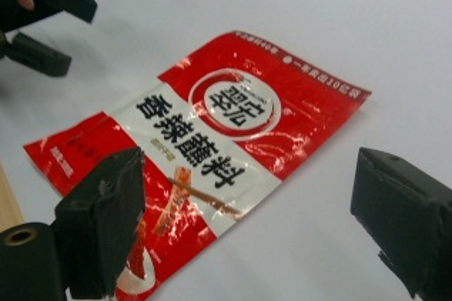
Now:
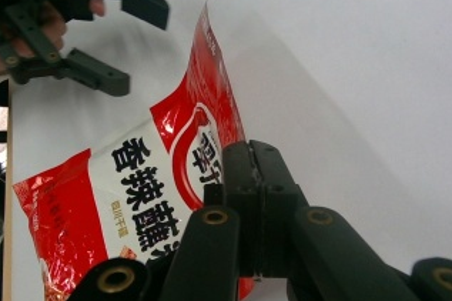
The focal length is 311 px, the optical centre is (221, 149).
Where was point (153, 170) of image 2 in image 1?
[179, 116]
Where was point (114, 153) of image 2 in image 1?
[139, 106]
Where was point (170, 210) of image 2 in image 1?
[205, 138]
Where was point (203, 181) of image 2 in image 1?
[227, 116]
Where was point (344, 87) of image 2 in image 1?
[305, 55]
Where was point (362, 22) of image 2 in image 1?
[303, 21]
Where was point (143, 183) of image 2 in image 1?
[174, 125]
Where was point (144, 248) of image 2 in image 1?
[195, 165]
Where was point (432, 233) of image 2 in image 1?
[383, 119]
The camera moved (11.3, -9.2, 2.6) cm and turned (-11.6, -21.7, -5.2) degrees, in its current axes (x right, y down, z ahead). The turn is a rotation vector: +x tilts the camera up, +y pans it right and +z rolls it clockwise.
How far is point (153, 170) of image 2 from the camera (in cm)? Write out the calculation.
In image 1: (179, 116)
Lens distortion: small
Corrected for the turn = (179, 116) rotated by (11.6, 21.7, 5.2) degrees = (306, 49)
Shift in x = 306 - 153 = 153 px
Pixels from centre = 306 - 221 = 85 px
Depth = (focal length * move right - pixels from centre * move ahead) / shift = (311 * 11.3 - 85 * 2.6) / 153 = (3514.3 - 221) / 153 = 3293.3 / 153 = 21.5 cm
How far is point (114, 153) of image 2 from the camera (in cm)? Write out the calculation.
In image 1: (139, 106)
Lens distortion: small
Corrected for the turn = (139, 106) rotated by (11.6, 21.7, 5.2) degrees = (265, 38)
Shift in x = 265 - 114 = 151 px
Pixels from centre = 265 - 221 = 44 px
Depth = (focal length * move right - pixels from centre * move ahead) / shift = (311 * 11.3 - 44 * 2.6) / 151 = (3514.3 - 114.4) / 151 = 3399.9 / 151 = 22.5 cm
